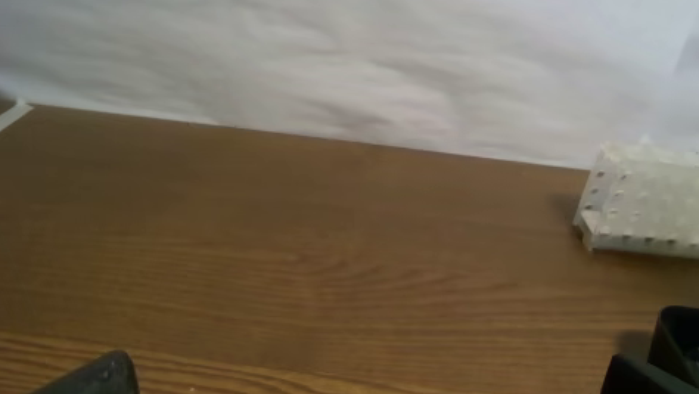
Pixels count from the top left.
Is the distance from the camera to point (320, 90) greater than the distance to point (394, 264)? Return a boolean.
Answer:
true
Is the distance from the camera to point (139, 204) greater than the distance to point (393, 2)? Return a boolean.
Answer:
false
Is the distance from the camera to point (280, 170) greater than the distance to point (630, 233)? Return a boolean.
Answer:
true
